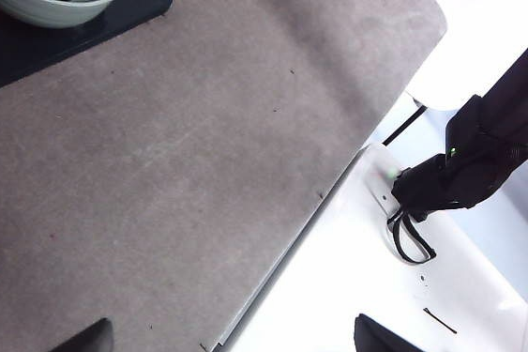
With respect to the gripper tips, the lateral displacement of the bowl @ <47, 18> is 13.8 cm left.
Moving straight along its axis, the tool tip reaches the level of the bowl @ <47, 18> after 24.1 cm.
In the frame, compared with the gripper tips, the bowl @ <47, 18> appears higher.
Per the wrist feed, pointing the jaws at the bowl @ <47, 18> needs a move up.
